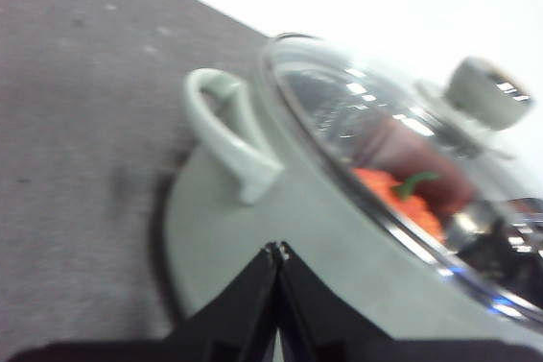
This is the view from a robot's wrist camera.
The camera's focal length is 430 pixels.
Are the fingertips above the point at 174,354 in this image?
yes
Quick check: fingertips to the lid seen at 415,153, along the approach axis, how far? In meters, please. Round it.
0.21
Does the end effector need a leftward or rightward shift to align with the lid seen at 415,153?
right
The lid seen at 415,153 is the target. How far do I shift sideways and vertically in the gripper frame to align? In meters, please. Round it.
right 0.11, down 0.04
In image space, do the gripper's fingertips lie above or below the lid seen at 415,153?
below
